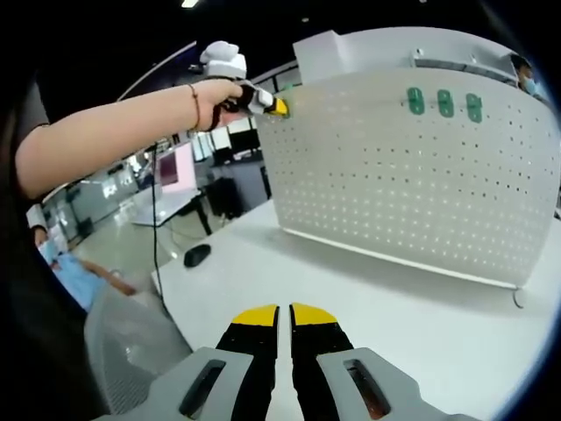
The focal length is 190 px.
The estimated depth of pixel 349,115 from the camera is 0.278 meters.
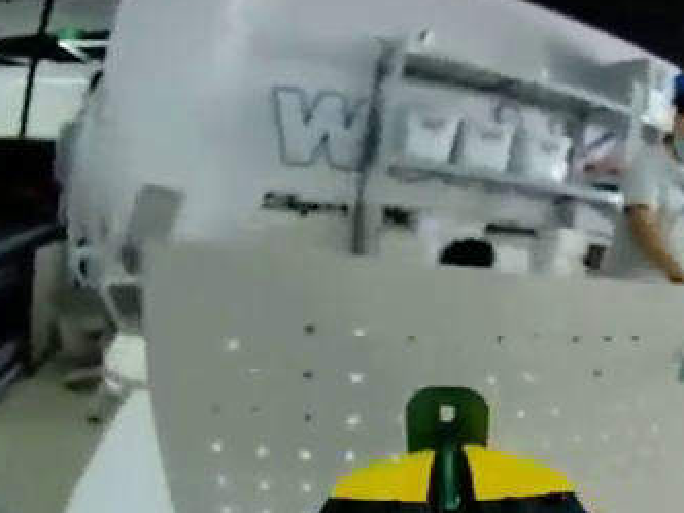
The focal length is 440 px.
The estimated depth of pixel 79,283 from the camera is 2.027 meters.
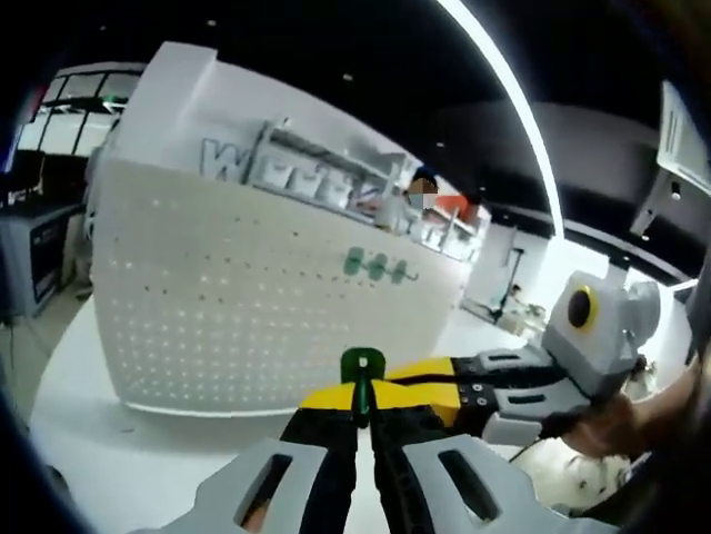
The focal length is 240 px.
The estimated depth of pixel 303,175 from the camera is 2.067 meters.
